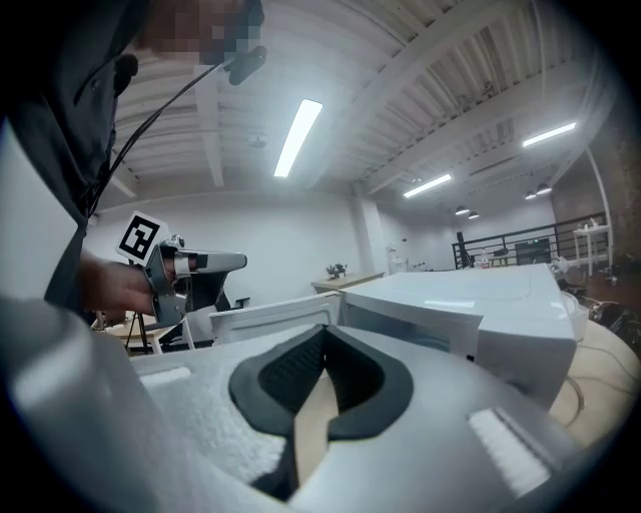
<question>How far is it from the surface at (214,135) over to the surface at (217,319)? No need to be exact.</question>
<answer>approximately 6 feet</answer>
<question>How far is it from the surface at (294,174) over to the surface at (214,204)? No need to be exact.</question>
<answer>approximately 5 feet</answer>
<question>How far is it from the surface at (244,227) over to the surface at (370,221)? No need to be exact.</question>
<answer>approximately 9 feet</answer>
